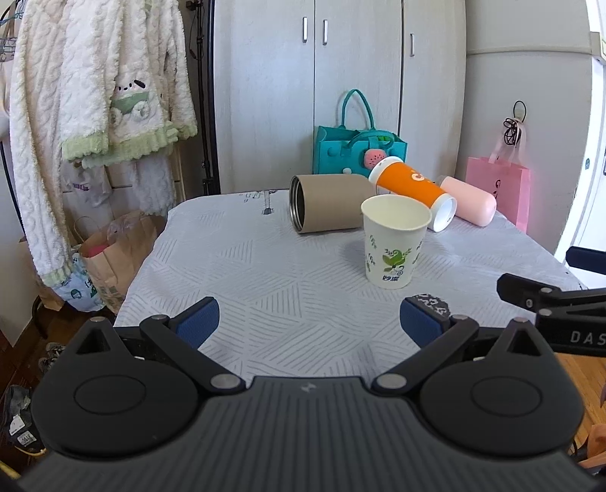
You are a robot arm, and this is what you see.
Say the depth of the teal tote bag.
[A] 32.4 in [B] 67.8 in

[A] 32.4 in

From the image, estimate how long the white paper cup seen at (x=396, y=221) really is.
[A] 1.9 in [B] 0.4 in [C] 3.8 in [D] 0.9 in

[C] 3.8 in

From where this photo was taken, how far away is the orange cup seen at (x=392, y=175)?
[A] 9.5 in [B] 16.9 in

[B] 16.9 in

